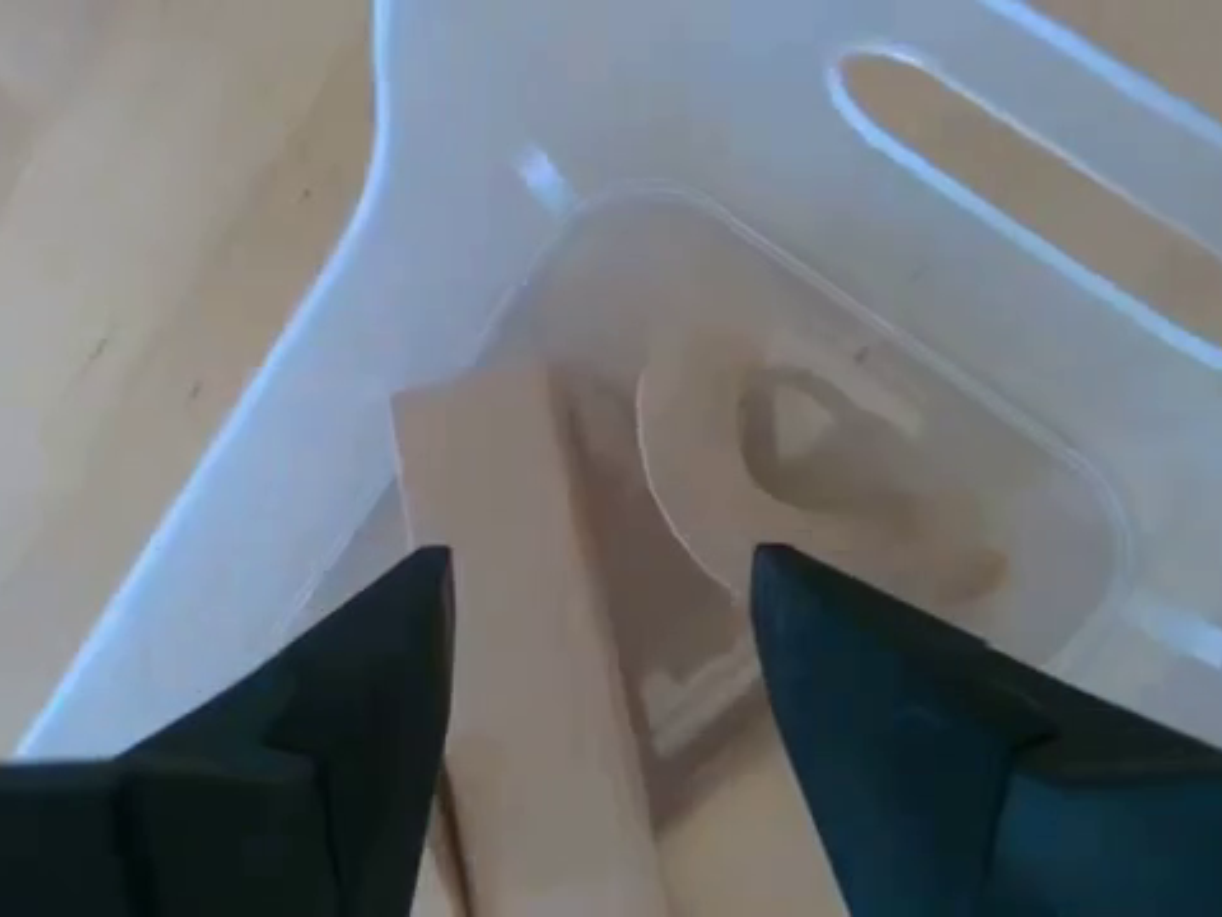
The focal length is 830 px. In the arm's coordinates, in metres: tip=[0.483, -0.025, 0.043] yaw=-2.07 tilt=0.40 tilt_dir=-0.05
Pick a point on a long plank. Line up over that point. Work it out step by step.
Long plank: at (515, 635)
Where the gripper would land: (626, 554)
Offset right in the picture: about -0.017 m
Offset up in the picture: about -0.011 m
Picture right, in the arm's axes = (cos(yaw), sin(yaw)) = (cos(-2.07), sin(-2.07)) = (-0.479, -0.878)
Picture up, in the arm's axes = (-sin(yaw), cos(yaw)) = (0.878, -0.479)
Move = offset right * picture right + offset up * picture up = -0.017 * (-0.479, -0.878) + (-0.011) * (0.878, -0.479) = (-0.002, 0.020) m
New position = tip + move = (0.483, -0.025) + (-0.002, 0.020) = (0.481, -0.005) m
Distance to move = sqrt((-0.002)^2 + 0.020^2) = 0.02010 m
Lined up before the move (within 0.02 m)? 0.02010 >= 0.02, so no
